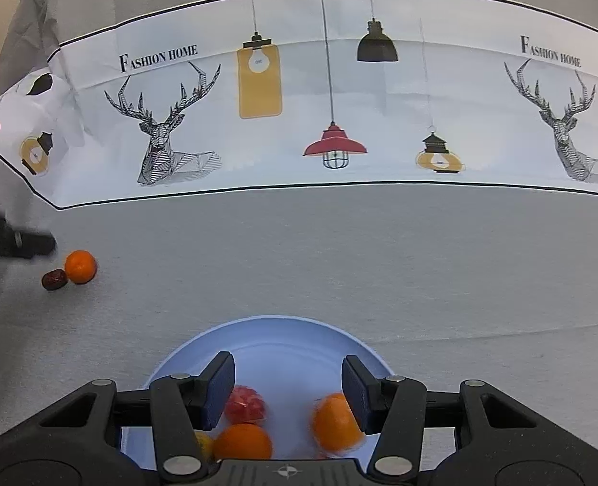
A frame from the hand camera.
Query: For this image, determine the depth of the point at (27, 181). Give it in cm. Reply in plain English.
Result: The point at (27, 181) lies at roughly 40.5 centimeters from the camera.
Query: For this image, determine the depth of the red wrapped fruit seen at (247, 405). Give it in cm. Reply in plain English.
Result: The red wrapped fruit seen at (247, 405) lies at roughly 21.9 centimeters from the camera.
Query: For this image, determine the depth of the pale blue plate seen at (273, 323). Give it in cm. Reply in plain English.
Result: The pale blue plate seen at (273, 323) lies at roughly 27.2 centimeters from the camera.
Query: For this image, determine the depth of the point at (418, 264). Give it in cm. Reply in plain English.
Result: The point at (418, 264) lies at roughly 33.0 centimeters from the camera.
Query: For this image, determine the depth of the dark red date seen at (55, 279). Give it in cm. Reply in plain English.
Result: The dark red date seen at (55, 279) lies at roughly 33.8 centimeters from the camera.
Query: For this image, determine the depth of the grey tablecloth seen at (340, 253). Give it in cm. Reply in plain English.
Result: The grey tablecloth seen at (340, 253) lies at roughly 35.0 centimeters from the camera.
